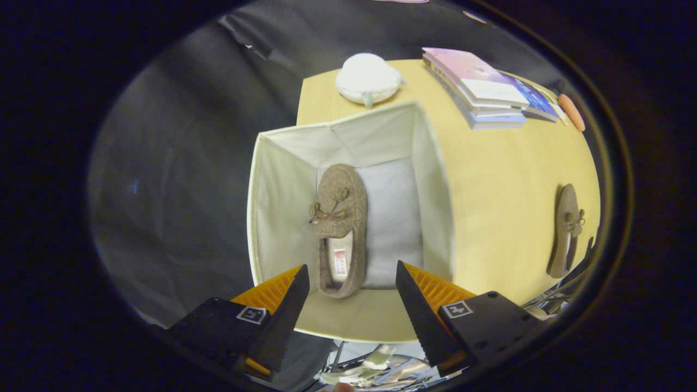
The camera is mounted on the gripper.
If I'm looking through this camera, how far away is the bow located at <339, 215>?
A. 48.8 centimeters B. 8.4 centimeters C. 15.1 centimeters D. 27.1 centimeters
D.
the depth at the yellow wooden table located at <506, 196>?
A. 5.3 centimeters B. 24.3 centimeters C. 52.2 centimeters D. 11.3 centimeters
B.
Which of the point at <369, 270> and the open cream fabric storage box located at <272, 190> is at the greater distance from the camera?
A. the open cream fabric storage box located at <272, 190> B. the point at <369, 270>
B.
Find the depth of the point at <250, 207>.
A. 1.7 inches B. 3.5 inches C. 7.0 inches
C.
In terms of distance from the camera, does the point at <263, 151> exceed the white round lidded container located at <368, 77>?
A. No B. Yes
A.
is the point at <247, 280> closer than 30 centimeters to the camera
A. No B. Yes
A.
